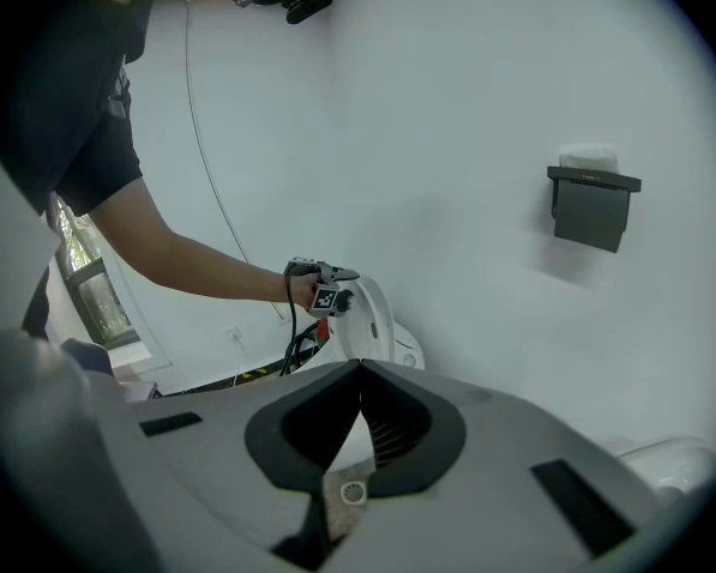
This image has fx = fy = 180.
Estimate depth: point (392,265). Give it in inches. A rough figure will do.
35 inches
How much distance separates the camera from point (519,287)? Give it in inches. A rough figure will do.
16 inches
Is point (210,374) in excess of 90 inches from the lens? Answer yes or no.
no
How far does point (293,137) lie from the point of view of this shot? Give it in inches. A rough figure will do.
34 inches
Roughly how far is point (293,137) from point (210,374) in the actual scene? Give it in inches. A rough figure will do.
67 inches
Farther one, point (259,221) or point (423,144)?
point (259,221)
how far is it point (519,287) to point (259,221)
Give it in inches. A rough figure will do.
48 inches
